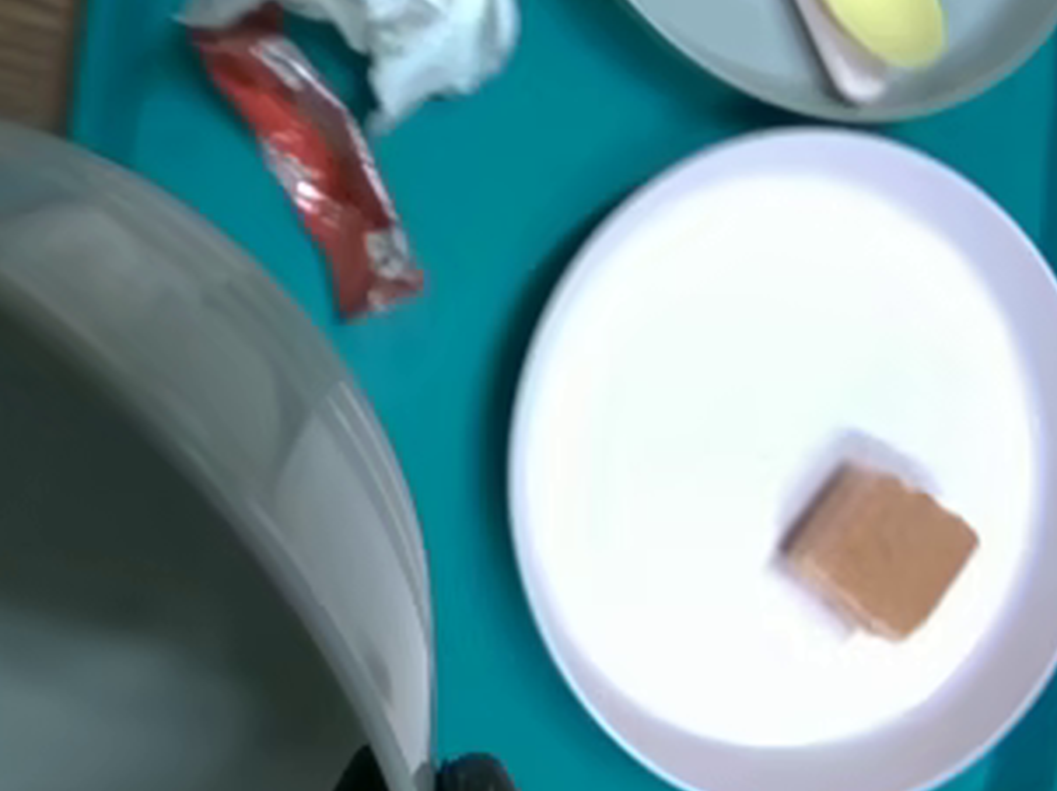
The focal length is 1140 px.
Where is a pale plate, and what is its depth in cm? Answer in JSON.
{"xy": [810, 320], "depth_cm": 32.7}
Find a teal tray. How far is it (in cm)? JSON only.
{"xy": [512, 162], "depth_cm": 30.8}
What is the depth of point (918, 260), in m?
0.332
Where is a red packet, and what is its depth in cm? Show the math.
Pixel: (271, 85)
Endpoints: (242, 23), (393, 304)
Apparent span = √((393 − 242)² + (304 − 23)²) = 319 px
Actual span ≈ 7.6 cm
Depth = focal length × actual span / apparent span = 1140 × 7.6 / 319 = 27.2 cm
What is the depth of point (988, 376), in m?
0.341
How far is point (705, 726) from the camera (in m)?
0.317
